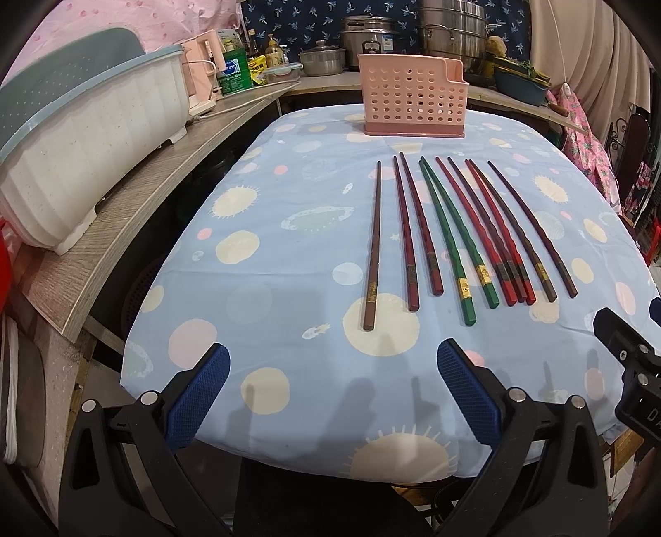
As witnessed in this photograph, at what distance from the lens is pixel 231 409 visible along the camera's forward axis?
0.480 feet

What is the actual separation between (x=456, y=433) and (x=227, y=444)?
0.152 m

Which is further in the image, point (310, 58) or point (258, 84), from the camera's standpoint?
point (258, 84)

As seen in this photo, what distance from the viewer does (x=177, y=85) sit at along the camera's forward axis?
29.6 cm

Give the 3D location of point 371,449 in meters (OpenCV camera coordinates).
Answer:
(0.024, 0.110, 0.123)

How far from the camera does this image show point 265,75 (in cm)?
72.5

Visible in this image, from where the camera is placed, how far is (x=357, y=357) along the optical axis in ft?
0.538

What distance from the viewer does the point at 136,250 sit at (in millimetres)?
509

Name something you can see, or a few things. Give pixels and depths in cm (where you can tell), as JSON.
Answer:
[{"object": "wooden counter", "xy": [136, 207], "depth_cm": 22.3}, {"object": "pink perforated utensil holder", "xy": [413, 99], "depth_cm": 33.5}, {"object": "blue dotted tablecloth", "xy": [268, 289], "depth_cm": 21.0}, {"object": "white dish rack", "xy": [82, 136]}]

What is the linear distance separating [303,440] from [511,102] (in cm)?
97.8

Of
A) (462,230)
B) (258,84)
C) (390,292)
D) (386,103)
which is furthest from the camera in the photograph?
(258,84)

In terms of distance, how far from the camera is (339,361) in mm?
164

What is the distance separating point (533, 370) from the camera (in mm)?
131

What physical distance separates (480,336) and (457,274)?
0.057 metres

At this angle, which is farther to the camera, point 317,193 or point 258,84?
point 258,84

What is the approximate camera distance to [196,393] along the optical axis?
76 mm

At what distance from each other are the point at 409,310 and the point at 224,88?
88.3 centimetres

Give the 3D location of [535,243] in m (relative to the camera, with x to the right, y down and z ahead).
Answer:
(0.215, -0.025, 0.204)
